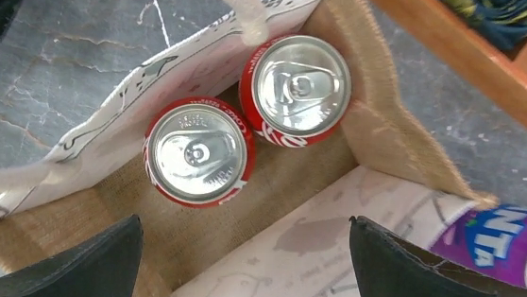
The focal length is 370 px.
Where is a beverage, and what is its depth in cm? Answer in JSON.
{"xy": [294, 86], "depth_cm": 19.9}
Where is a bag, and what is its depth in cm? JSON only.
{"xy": [204, 67], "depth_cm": 21.1}
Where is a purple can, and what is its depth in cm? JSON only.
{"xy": [501, 242], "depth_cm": 23.8}
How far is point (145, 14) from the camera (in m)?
0.296
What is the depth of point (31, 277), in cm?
8.6
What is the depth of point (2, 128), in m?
0.300
